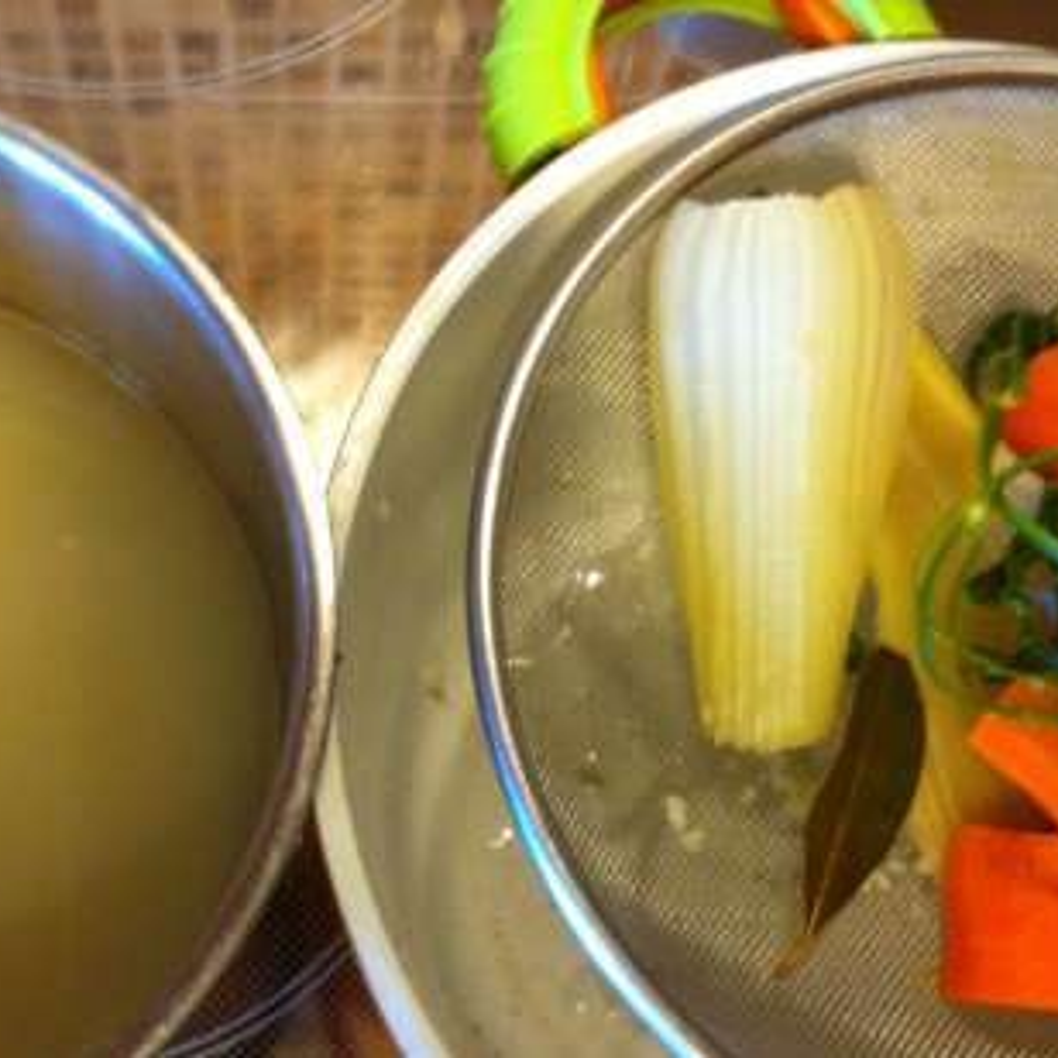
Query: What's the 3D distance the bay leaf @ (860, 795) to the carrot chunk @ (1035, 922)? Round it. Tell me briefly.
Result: 4 cm
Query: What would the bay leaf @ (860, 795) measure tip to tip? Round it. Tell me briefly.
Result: Around 6 cm long.
